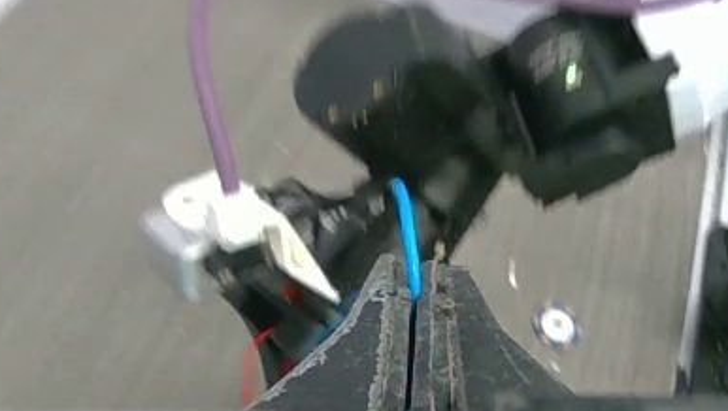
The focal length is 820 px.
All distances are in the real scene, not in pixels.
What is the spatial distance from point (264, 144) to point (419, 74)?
1.452ft

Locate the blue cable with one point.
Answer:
(404, 219)

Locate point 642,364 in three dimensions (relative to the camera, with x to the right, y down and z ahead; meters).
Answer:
(0.229, 0.131, 0.656)

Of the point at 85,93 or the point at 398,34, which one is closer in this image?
the point at 398,34

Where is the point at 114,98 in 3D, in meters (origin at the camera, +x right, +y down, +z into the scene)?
(-0.229, -0.099, 0.774)

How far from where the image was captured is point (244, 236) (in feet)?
1.102

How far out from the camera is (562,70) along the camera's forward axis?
0.356m

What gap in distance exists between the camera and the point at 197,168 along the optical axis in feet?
2.409

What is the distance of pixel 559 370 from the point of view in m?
0.647

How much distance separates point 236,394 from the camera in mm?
619

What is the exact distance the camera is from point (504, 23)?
0.875 meters

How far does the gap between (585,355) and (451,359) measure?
0.599 metres

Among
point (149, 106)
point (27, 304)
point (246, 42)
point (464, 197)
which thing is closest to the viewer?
point (464, 197)

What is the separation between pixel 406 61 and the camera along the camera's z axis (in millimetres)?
328

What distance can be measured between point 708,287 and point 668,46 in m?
0.407

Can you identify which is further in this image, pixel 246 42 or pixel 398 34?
pixel 246 42

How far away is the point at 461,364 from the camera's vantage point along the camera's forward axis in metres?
0.091

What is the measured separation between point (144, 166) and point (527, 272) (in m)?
0.350
